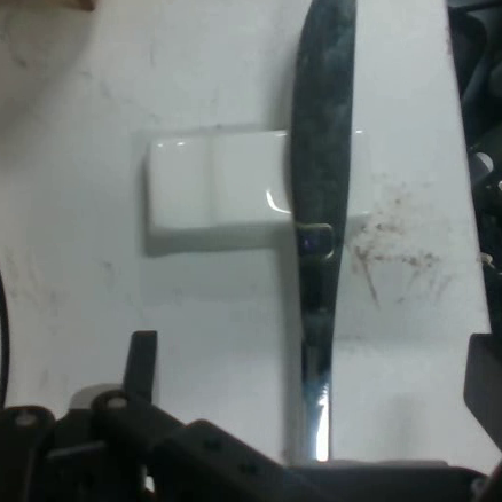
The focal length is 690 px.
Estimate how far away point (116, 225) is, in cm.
23.2
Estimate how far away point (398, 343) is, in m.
0.225
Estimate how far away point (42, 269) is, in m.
0.231
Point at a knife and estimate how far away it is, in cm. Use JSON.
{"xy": [324, 63], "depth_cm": 21.4}
